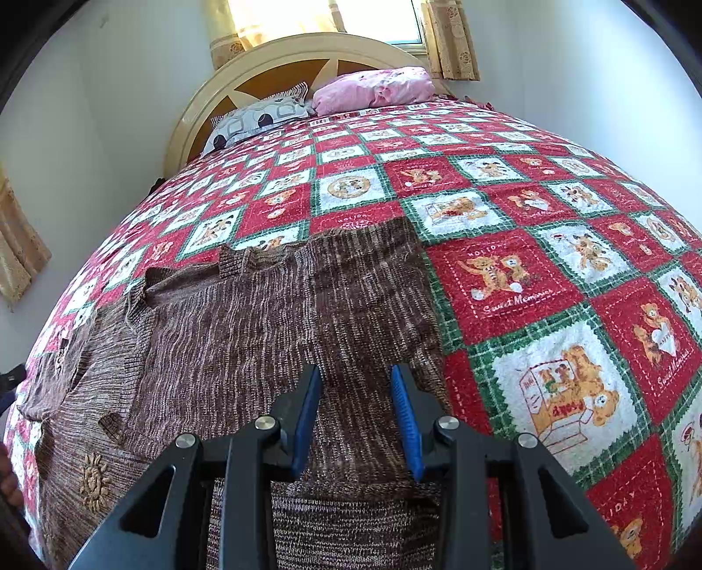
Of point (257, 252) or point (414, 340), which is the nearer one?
point (414, 340)

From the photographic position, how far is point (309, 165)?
419 mm

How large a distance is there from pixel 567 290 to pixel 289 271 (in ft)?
0.629

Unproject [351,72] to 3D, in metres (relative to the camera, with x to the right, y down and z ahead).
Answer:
(-0.012, -1.288, 1.107)

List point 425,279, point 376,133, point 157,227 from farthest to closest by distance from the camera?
point 376,133 > point 157,227 > point 425,279

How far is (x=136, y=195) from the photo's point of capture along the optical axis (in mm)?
1402

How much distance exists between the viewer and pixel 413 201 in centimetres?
25.4

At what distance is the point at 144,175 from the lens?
1.324m

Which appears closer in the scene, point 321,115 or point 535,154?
point 535,154

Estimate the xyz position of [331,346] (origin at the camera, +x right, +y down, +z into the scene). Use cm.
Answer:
(-1.1, 2.2, 13.3)

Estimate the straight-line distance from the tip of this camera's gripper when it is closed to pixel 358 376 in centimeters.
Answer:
0.9

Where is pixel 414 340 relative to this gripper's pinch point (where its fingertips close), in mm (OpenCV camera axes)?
(29, -18, -1)

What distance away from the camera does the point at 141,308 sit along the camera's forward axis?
0.220 metres

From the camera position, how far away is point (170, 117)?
1.114 metres

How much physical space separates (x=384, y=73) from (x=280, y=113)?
0.536m

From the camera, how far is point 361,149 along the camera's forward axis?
434 mm

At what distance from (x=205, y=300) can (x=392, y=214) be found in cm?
18.3

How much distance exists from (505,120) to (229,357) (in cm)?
83.4

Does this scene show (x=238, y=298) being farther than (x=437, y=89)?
No

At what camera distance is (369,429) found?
10.5cm

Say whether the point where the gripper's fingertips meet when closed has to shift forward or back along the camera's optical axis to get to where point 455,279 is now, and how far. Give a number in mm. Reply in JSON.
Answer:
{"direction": "forward", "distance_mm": 35}

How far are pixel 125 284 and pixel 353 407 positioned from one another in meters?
0.376

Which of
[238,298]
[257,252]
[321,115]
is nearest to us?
[238,298]

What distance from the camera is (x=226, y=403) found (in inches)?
4.96

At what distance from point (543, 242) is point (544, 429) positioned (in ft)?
0.503

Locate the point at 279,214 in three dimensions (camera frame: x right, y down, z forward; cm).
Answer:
(-8.5, -9.9, 29.0)

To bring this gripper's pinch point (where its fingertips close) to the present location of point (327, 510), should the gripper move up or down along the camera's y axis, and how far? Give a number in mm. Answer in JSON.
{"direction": "down", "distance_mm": 48}
